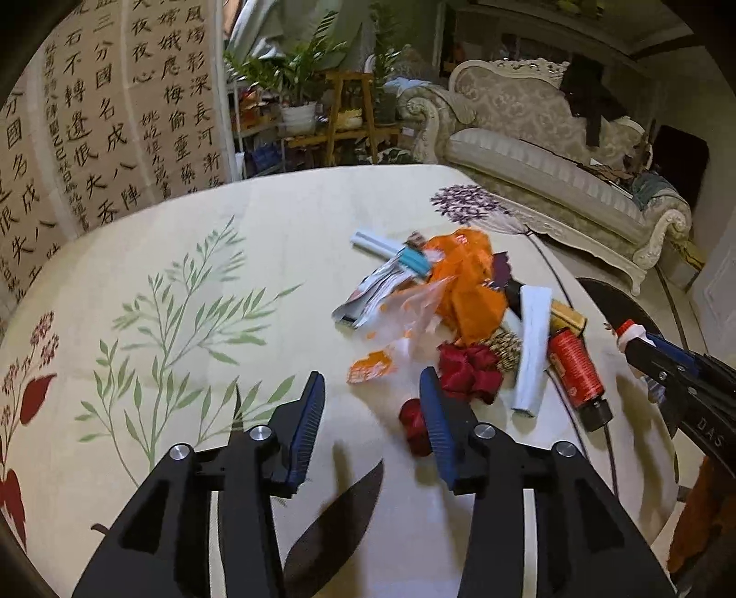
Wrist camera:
Quick check: how far is the surface at [291, 84] from the surface at [604, 337] in cm? No need to be exact. Spell it out. -> one hundred thirty-five centimetres
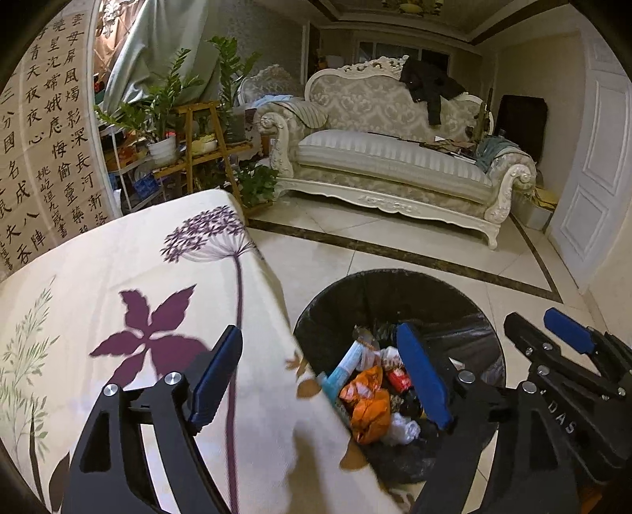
Quick check: how far is the surface at [299, 108] from the surface at [388, 430] in cm? No need to be exact. Spell it out. -> one hundred seventy-two centimetres
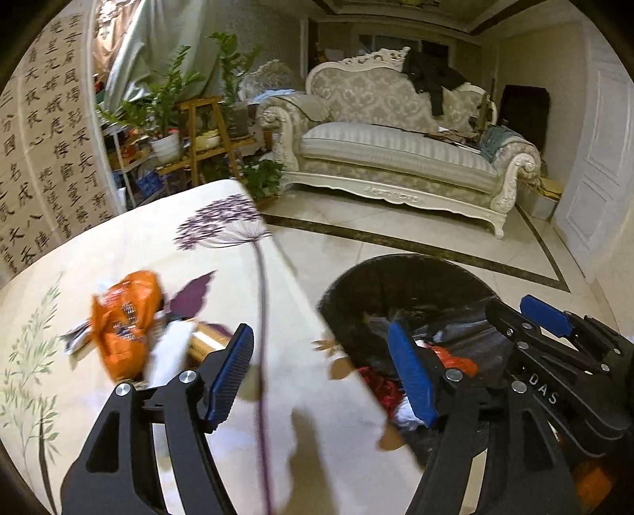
Quick check: how far is the surface at [457, 254] from the surface at [448, 105] in cm? No need to be exact. Spell it out. -> one hundred twenty-five centimetres
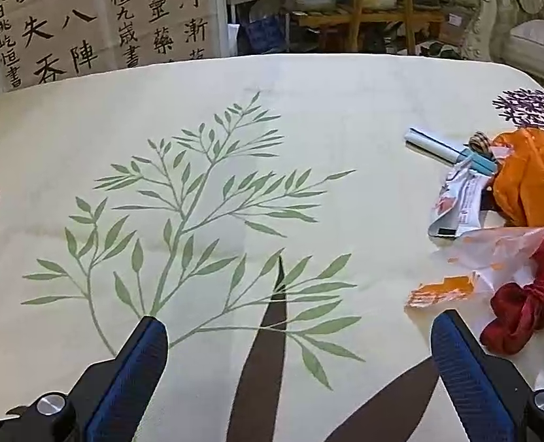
Quick check: how far is the surface at [314, 4] from the surface at [284, 212] in cm? No need to be exact. Spell it out. -> one hundred twelve centimetres
